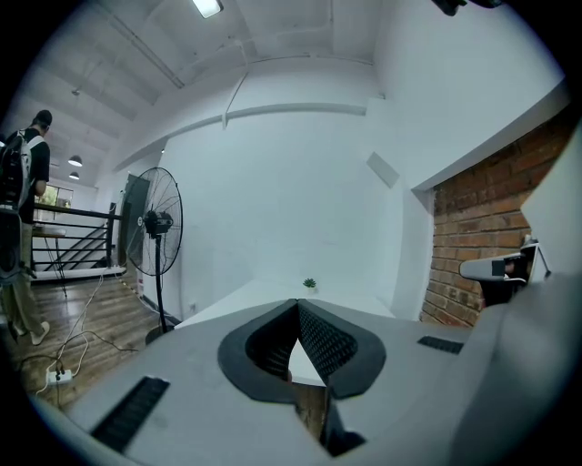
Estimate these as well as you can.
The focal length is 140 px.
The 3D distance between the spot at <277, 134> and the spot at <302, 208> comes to 24.8 inches.
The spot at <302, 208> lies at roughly 33.3 inches from the camera.
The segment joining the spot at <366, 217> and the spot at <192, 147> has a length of 65.8 inches.
